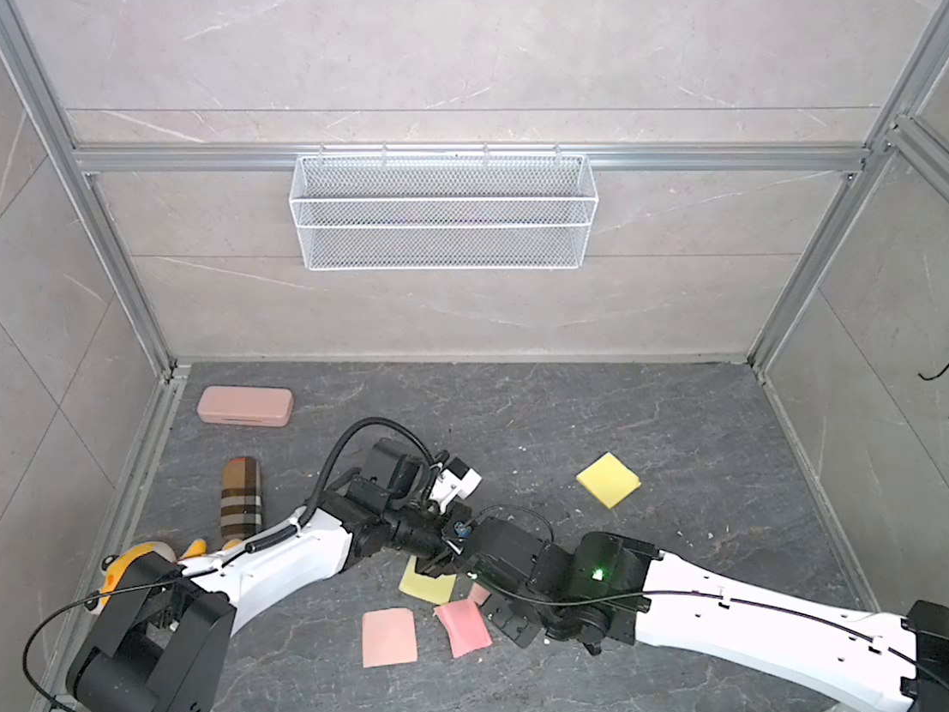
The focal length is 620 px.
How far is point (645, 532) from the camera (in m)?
1.008
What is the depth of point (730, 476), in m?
1.067
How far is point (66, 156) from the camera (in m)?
0.912
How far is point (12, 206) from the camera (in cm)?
82.6
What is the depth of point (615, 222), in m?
1.047
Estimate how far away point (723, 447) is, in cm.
110.8
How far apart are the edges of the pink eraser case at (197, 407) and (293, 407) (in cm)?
17.8
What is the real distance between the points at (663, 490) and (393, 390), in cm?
51.4
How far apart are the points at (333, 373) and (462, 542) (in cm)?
57.0
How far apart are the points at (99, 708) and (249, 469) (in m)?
0.593
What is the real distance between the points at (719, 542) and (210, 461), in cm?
85.3
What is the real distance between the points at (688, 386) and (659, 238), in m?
0.301
